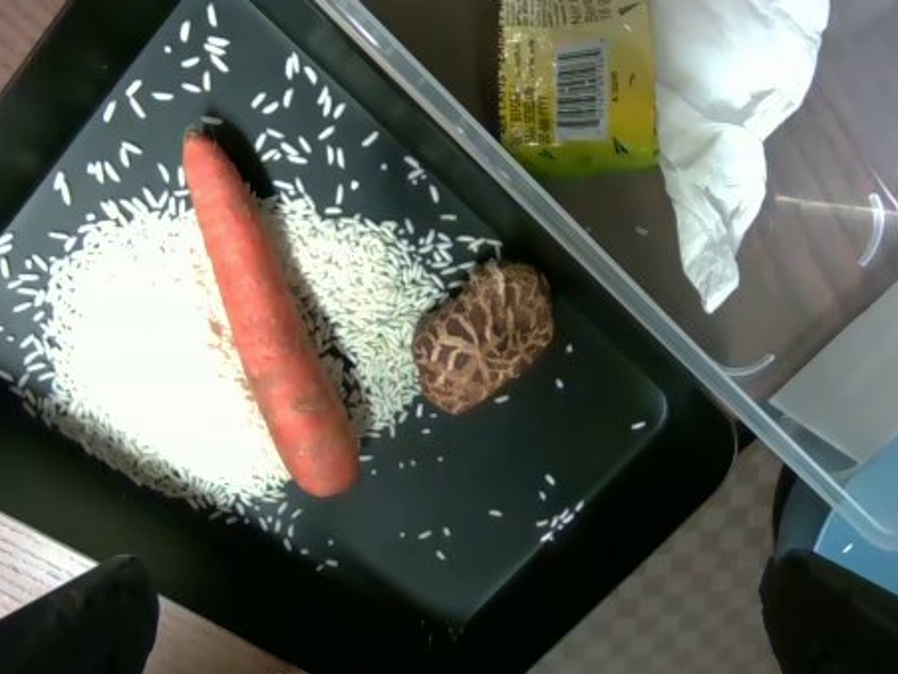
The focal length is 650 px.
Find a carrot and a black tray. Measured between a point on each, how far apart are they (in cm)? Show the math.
Carrot: pixel (300, 406), depth ≈ 22.8 cm
Black tray: pixel (420, 629), depth ≈ 30.8 cm
Difference across the image ≈ 11.8 cm
Depth difference = 30.8 - 22.8 = 8.0 cm
Total distance = √(difference across the image² + depth difference²) = √(11.8² + 8.0²) = 14.3 cm
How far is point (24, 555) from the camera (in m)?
0.26
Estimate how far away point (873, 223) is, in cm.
28.0
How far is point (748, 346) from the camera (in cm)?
28.8
